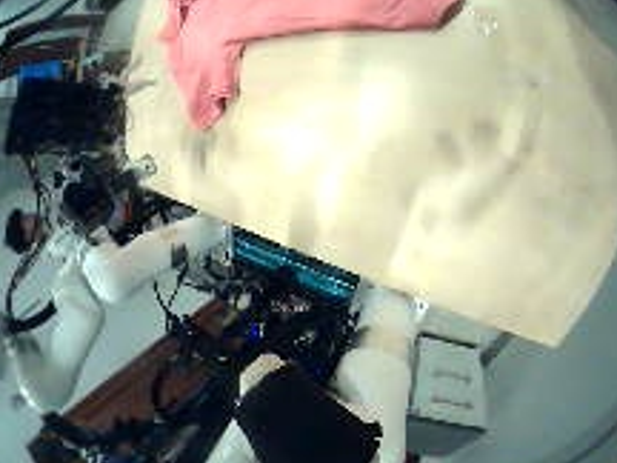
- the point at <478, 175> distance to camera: 224 millimetres
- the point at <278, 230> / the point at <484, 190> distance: 332 millimetres
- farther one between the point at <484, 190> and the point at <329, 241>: the point at <329, 241>
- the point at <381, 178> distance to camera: 284 millimetres
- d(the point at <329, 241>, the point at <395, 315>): 156 millimetres
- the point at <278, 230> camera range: 394 millimetres
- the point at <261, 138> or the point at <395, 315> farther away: the point at <261, 138>
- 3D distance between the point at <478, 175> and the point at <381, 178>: 130 millimetres
